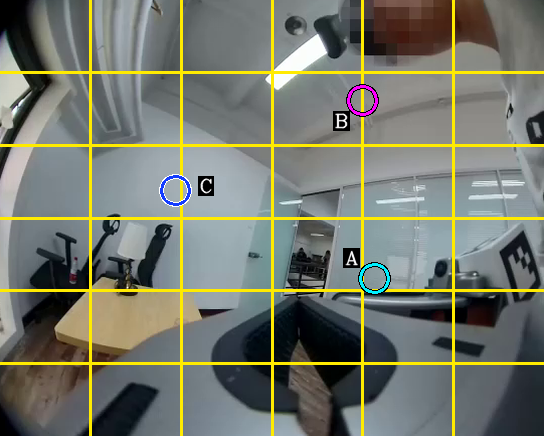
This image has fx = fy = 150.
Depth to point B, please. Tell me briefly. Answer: I'd estimate 1.65 m.
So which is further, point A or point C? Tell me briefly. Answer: Looks like point C.
